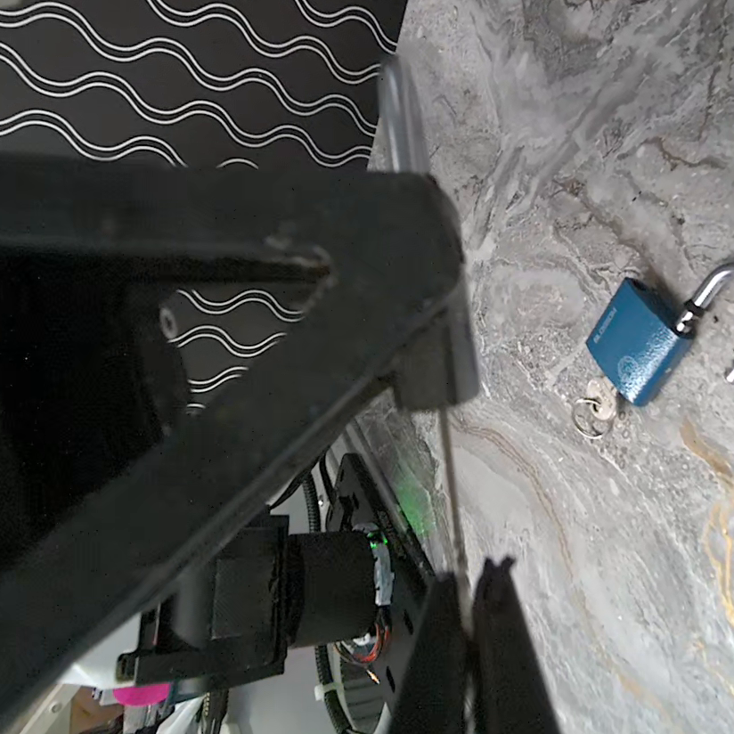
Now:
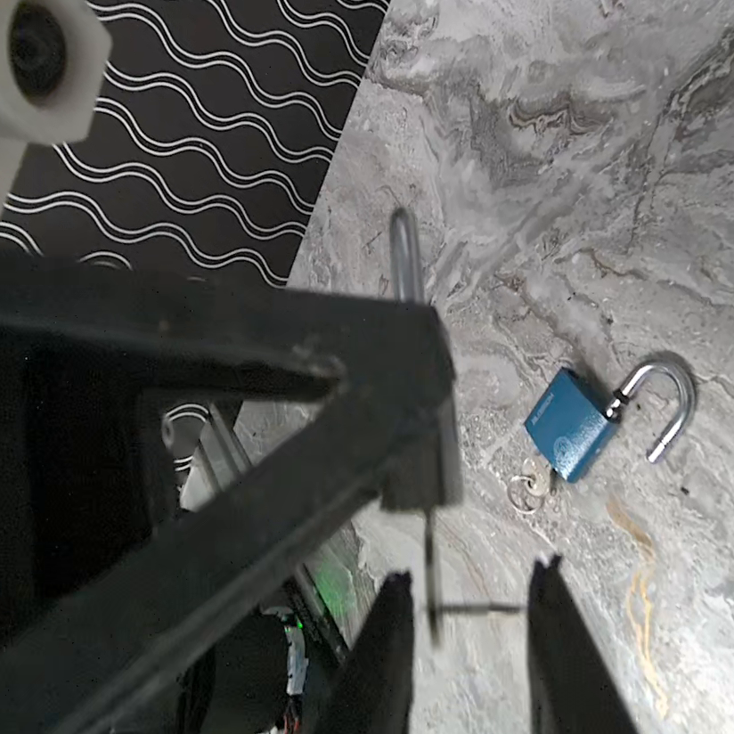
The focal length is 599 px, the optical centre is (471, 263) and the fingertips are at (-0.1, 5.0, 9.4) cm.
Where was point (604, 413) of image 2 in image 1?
[674, 328]
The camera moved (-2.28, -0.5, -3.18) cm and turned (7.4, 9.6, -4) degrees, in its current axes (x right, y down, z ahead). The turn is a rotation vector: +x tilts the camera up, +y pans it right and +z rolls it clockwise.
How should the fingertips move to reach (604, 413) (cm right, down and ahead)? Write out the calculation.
Same point in image 1: (674, 328)
Lens distortion: small
Corrected for the turn = (674, 328) rotated by (-7.4, -9.6, 4) degrees = (563, 414)
Shift in x = 563 − 604 = -41 px
Pixels from centre = 563 − 471 = 92 px
Depth = (focal length × move right − pixels from centre × move ahead) / shift = (599 × (-2.28) − 92 × (-3.18)) / (-41) = (-1365.72 − (-292.56)) / (-41) = -1073.16 / (-41) = 26.2 cm
Right of the camera ≈ 5.9 cm
Down from the camera ≈ 6.2 cm
Offset = (right, down, depth) − fingertips = (5.9, 6.2, 26.2) − (-0.1, 5.0, 9.4) = (6.0, 1.2, 16.8) cm
Between the fingers? no
